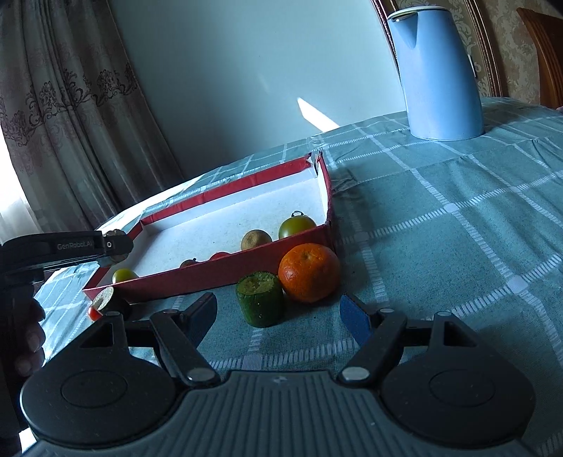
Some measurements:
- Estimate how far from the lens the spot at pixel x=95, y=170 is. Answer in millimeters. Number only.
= 917
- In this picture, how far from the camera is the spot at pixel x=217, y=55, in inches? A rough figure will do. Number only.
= 37
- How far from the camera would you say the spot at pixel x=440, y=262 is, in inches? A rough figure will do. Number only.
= 6
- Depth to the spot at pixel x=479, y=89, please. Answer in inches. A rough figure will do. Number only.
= 25
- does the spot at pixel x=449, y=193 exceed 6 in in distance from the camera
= Yep
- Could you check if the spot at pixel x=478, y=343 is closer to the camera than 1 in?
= Nope
